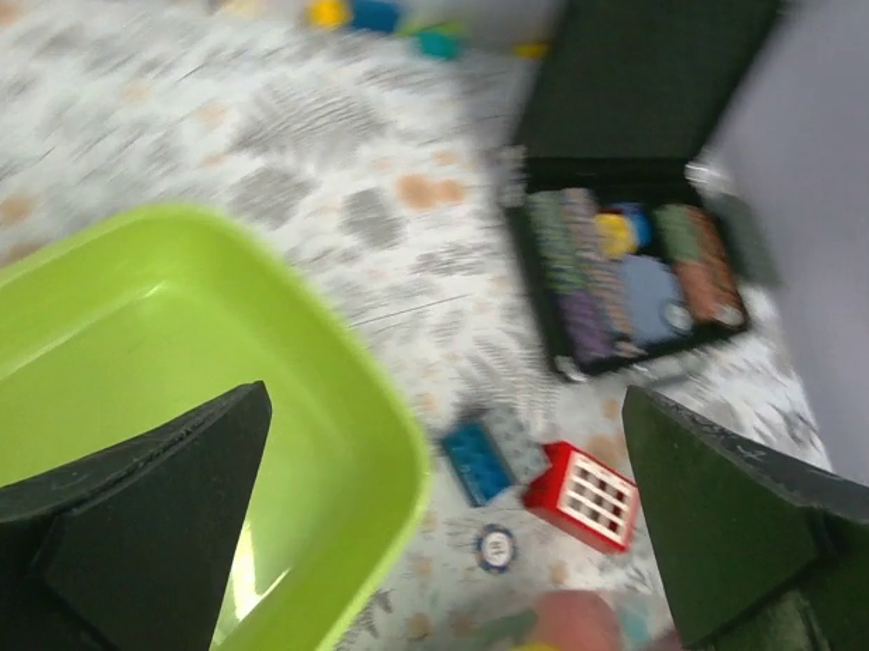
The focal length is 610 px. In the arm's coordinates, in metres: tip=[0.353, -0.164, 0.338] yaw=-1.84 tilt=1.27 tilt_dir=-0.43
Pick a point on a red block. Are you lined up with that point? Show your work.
Red block: at (579, 496)
Spot straight below the gripper: (219, 491)
Offset right in the image ≈ 0.292 m
Offset up in the image ≈ 0.007 m
Image right, in the arm's axes = (cos(yaw), sin(yaw)) = (cos(-1.84), sin(-1.84)) = (-0.266, -0.964)
Image up, in the arm's axes = (-sin(yaw), cos(yaw)) = (0.964, -0.266)
Move = offset right * image right + offset up * image up = 0.292 * (-0.266, -0.964) + 0.007 * (0.964, -0.266) = (-0.071, -0.283) m
New position = tip + move = (0.353, -0.164) + (-0.071, -0.283) = (0.282, -0.447) m
Distance to move = sqrt((-0.071)^2 + (-0.283)^2) = 0.292 m
Lined up (within 0.02 m)? 0.292 >= 0.02, so no
